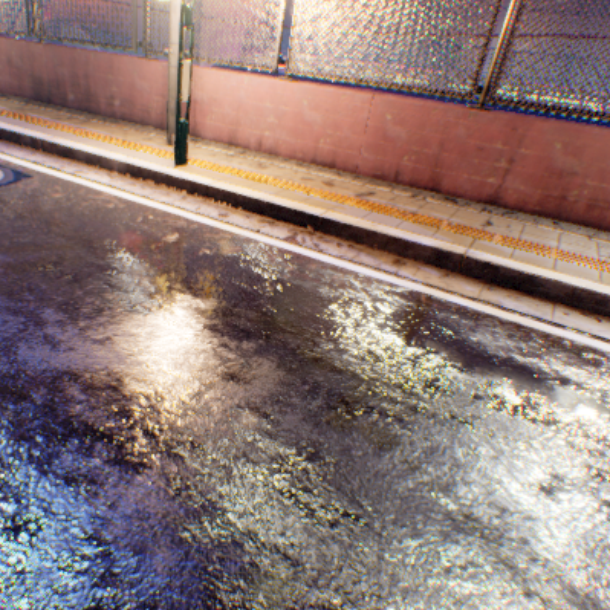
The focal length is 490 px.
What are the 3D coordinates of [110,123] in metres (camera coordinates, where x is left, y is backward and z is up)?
(3.28, -7.92, 3.05)

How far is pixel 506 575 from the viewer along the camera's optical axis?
1936 millimetres

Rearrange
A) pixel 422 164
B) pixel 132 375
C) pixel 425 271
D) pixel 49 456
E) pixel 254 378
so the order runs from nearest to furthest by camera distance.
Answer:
pixel 49 456 < pixel 132 375 < pixel 254 378 < pixel 425 271 < pixel 422 164

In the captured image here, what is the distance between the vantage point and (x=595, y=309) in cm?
429

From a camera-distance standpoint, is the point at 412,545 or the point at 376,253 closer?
the point at 412,545

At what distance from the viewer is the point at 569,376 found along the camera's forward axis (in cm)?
338

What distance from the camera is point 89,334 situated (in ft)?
9.22

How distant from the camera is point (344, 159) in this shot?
672 cm

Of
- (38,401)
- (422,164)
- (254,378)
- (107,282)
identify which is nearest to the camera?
(38,401)

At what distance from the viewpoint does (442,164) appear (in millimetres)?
6258

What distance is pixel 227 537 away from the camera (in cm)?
180

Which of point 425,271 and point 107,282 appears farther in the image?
point 425,271

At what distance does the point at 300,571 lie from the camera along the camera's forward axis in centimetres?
175

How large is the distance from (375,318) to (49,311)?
2.24 meters

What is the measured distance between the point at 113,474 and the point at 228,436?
22.0 inches

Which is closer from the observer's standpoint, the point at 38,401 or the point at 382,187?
the point at 38,401

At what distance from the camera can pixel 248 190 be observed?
544cm

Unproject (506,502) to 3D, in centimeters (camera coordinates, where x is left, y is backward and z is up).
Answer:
(-87, -228, -87)

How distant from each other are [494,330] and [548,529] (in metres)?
1.81

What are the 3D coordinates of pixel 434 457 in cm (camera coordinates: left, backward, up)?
(-60, -244, -74)

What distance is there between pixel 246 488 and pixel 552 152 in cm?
529

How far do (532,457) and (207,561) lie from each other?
1715 mm

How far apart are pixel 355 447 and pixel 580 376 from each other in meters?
1.82
